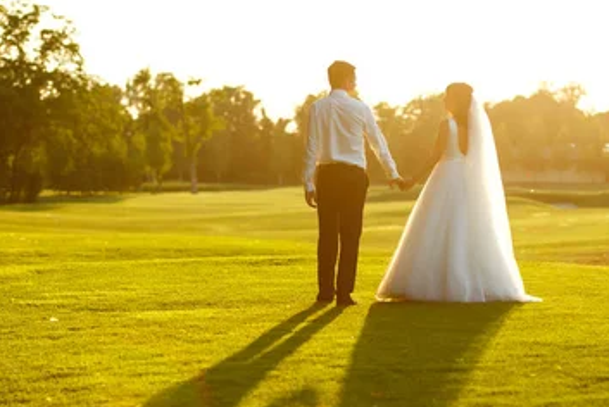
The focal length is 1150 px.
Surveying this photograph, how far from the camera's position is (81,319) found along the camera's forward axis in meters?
13.5

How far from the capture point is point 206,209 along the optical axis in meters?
69.5

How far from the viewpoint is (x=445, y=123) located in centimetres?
1444

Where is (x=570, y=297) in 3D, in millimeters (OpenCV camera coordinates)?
(3406, 1205, 14780)

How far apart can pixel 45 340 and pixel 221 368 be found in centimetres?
279

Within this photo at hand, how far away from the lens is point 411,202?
247 feet

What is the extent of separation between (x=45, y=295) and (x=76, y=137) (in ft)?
210

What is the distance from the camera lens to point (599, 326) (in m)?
11.9

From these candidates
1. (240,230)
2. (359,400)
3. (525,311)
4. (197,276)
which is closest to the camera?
(359,400)

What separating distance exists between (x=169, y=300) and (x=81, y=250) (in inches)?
468

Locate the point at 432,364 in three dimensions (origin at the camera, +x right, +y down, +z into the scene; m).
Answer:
(1.09, 1.38, 9.92)

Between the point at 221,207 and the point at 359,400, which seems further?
the point at 221,207

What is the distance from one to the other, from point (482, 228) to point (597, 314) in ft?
6.24

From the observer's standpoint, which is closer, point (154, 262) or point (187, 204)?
point (154, 262)

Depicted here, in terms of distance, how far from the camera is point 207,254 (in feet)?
88.1

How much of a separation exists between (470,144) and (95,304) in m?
5.22

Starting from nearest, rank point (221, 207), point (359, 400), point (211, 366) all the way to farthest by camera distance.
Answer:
point (359, 400) < point (211, 366) < point (221, 207)

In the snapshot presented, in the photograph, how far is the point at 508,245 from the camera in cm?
1449

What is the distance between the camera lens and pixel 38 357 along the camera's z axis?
11.1m

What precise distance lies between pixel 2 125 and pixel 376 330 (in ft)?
203

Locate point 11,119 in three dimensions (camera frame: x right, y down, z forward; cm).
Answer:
(-1789, -512, 7080)

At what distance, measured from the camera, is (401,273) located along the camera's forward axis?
47.0ft

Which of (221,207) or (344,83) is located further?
(221,207)
